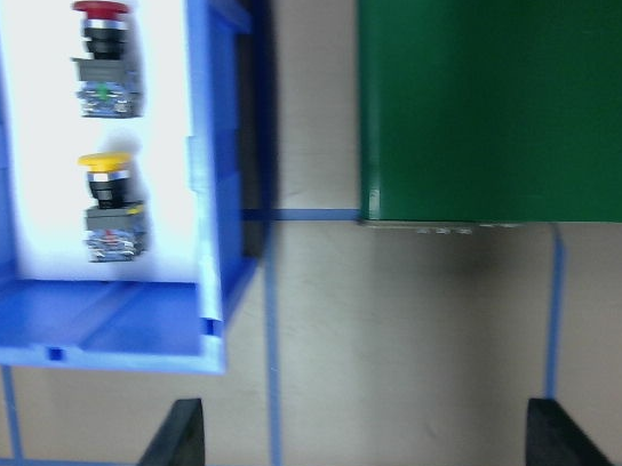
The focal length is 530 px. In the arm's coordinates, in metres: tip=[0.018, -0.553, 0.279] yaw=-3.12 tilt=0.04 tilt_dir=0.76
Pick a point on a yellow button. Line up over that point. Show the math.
Yellow button: at (110, 200)
Where the gripper would land: (356, 239)
Gap right in the picture ≈ -0.179 m
Gap up in the picture ≈ 0.041 m
Picture right, in the arm's axes = (cos(yaw), sin(yaw)) = (cos(-3.12), sin(-3.12)) = (-1.000, -0.022)
Picture up, in the arm's axes = (-sin(yaw), cos(yaw)) = (0.022, -1.000)
Move = gap right × picture right + gap up × picture up = -0.179 × (-1.000, -0.022) + 0.041 × (0.022, -1.000) = (0.180, -0.037) m
Goal = tip + move = (0.018, -0.553) + (0.180, -0.037) = (0.198, -0.590) m
Length of the move = √(0.180² + (-0.037)²) = 0.184 m
Lined up before the move (within 0.02 m)? 0.184 ≥ 0.02, so no
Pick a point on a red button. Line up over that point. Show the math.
Red button: at (103, 57)
Where the gripper would land: (356, 239)
Gap right in the picture ≈ -0.173 m
Gap up in the picture ≈ 0.141 m
Picture right, in the arm's axes = (cos(yaw), sin(yaw)) = (cos(-3.12), sin(-3.12)) = (-1.000, -0.022)
Picture up, in the arm's axes = (-sin(yaw), cos(yaw)) = (0.022, -1.000)
Move = gap right × picture right + gap up × picture up = -0.173 × (-1.000, -0.022) + 0.141 × (0.022, -1.000) = (0.176, -0.137) m
Goal = tip + move = (0.018, -0.553) + (0.176, -0.137) = (0.194, -0.690) m
Length of the move = √(0.176² + (-0.137)²) = 0.223 m
Lined up before the move (within 0.02 m)? 0.223 ≥ 0.02, so no
